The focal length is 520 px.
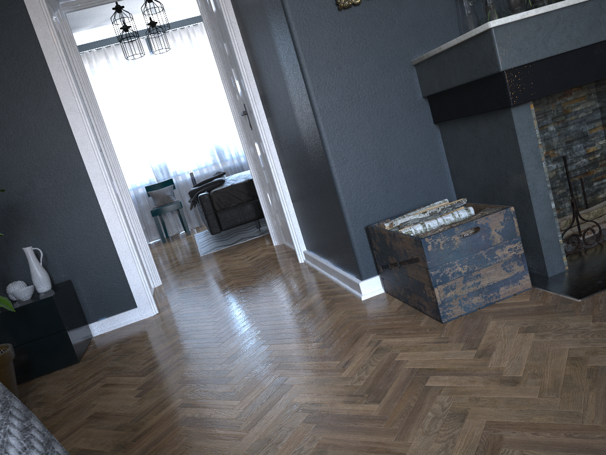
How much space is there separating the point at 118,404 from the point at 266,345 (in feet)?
2.05

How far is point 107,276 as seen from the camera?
3.26m

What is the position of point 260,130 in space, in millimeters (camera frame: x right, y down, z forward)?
(-272, -680, 3374)

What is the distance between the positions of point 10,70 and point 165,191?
441cm

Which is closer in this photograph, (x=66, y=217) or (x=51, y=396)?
(x=51, y=396)

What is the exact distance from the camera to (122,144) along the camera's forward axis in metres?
7.45

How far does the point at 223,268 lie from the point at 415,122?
2.21m

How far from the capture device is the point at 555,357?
1.46 meters

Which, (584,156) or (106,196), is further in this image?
(106,196)

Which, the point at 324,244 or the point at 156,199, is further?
the point at 156,199

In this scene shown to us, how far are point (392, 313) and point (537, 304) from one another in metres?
0.56

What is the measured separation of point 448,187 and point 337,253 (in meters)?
0.65

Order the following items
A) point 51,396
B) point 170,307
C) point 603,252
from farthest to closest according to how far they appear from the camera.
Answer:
1. point 170,307
2. point 51,396
3. point 603,252

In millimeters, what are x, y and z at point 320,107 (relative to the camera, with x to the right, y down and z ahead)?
(77, -563, 2304)

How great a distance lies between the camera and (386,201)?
2.42 m

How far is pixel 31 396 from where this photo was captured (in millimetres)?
2485

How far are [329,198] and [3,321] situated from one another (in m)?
1.76

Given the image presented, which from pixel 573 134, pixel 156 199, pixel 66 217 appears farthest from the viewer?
pixel 156 199

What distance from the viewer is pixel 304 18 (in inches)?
88.5

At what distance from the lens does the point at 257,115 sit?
3.35 meters

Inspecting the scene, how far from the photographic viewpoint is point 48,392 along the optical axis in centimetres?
246

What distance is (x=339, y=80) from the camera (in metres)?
2.31

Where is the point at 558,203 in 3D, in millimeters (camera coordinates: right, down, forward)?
(1259, -159, 2587)
